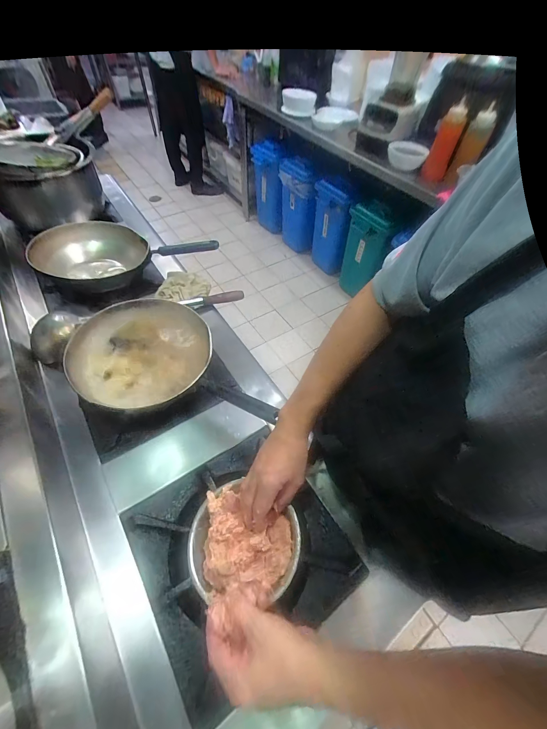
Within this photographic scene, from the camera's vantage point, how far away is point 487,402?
0.22 m

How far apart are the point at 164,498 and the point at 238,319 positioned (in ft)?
4.33

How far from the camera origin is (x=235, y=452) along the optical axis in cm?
57.8

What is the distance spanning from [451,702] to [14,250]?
52.73 inches

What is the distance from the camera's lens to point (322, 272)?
2.09m

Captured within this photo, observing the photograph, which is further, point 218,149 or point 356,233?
point 218,149

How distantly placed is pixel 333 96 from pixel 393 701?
192.4 cm

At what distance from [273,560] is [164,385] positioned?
36.7cm

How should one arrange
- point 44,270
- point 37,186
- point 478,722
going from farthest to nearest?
1. point 37,186
2. point 44,270
3. point 478,722

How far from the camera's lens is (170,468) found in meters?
0.55

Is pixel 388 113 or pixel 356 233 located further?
pixel 356 233

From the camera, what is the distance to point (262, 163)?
6.242 ft

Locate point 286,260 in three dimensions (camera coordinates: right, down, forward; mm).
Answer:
(98, -763, 2124)

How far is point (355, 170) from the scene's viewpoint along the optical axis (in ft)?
4.51

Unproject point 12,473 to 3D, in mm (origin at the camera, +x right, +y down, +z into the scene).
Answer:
(-457, 192, 509)

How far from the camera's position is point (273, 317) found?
1.84 meters

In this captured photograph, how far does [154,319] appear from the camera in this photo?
2.185 feet

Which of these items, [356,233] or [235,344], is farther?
[356,233]

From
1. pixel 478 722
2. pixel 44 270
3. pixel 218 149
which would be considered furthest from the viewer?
pixel 218 149

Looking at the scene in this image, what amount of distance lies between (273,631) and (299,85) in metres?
1.88

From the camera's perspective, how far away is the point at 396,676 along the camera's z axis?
0.28m

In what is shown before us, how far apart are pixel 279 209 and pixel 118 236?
4.886 feet

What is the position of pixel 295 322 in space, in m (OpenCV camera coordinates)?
(0.142, -0.265, 1.838)
